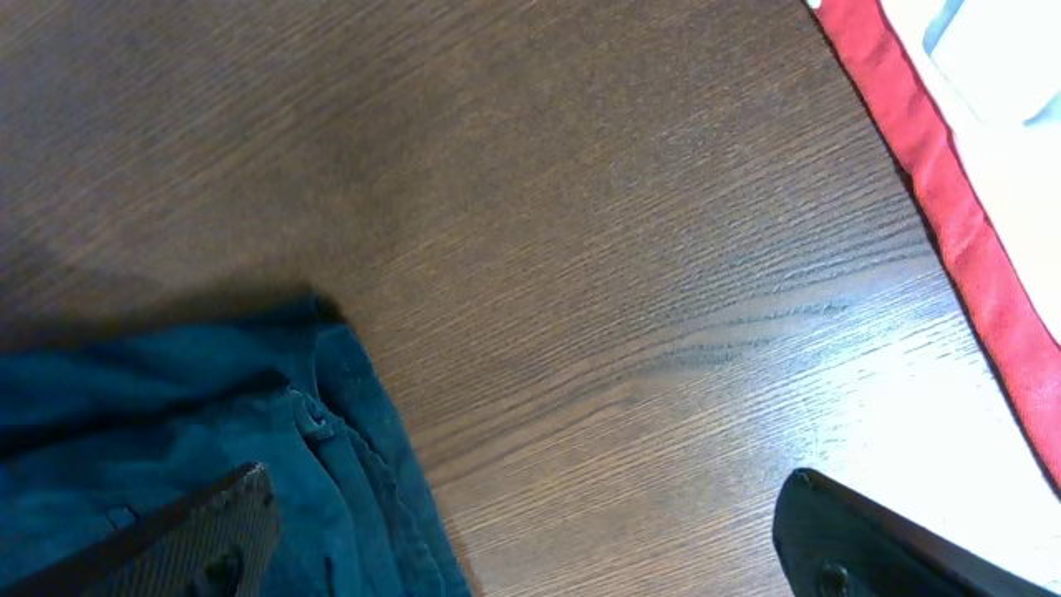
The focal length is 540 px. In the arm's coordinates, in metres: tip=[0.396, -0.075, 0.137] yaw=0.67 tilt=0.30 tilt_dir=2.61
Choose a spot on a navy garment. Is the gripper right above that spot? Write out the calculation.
Navy garment: pixel (138, 413)
Where the gripper would land: (565, 326)
Gap right in the picture ≈ -0.206 m
Gap up in the picture ≈ -0.046 m
Picture right, in the arm's axes = (cos(yaw), sin(yaw)) = (cos(0.67), sin(0.67)) = (0.784, 0.621)
Picture up, in the arm's axes = (-sin(yaw), cos(yaw)) = (-0.621, 0.784)
Move = gap right × picture right + gap up × picture up = -0.206 × (0.784, 0.621) + (-0.046) × (-0.621, 0.784) = (-0.133, -0.164) m
Goal = tip + move = (0.396, -0.075) + (-0.133, -0.164) = (0.263, -0.239) m
Distance to move = √((-0.133)² + (-0.164)²) = 0.211 m
Lined up (within 0.02 m)? 0.211 ≥ 0.02, so no
